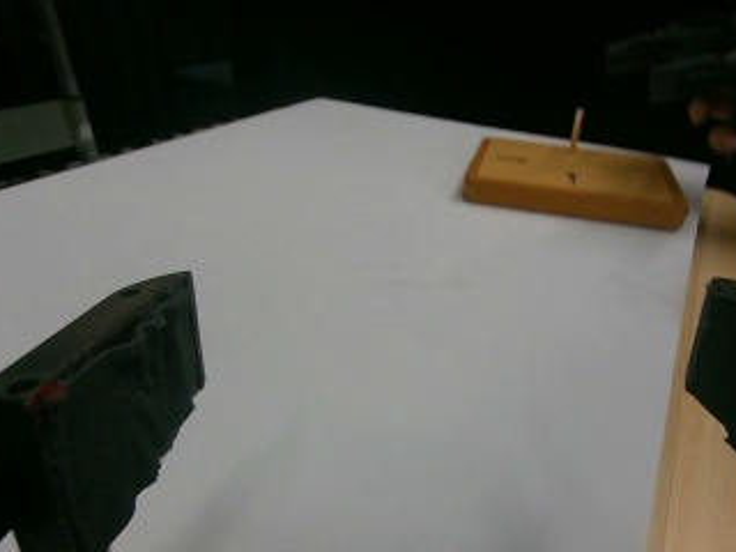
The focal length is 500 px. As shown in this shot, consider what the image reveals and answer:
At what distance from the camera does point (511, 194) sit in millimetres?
400

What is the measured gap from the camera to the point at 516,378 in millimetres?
237

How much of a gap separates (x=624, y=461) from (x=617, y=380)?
0.050 m

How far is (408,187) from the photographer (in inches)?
17.45

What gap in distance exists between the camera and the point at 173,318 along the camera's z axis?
0.271 feet

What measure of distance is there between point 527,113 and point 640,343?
534mm

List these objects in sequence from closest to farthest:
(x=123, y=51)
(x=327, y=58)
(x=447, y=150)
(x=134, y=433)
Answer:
(x=134, y=433) → (x=447, y=150) → (x=327, y=58) → (x=123, y=51)

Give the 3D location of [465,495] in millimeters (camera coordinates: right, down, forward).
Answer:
(37, 82, 184)

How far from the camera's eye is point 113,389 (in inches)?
2.66

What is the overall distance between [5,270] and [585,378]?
34.2 cm

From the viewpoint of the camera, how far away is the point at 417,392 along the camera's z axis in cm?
22.9

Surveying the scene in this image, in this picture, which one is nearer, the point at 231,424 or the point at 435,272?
the point at 231,424

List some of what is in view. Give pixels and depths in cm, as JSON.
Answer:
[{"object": "tray", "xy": [571, 182], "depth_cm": 39.6}]

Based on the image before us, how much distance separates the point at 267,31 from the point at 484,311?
850 millimetres

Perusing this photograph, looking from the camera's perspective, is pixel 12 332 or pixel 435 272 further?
pixel 435 272

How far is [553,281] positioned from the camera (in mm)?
313

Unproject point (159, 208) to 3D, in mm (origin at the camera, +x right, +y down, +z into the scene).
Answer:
(-162, -53, 401)

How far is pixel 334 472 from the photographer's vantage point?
19.3 cm
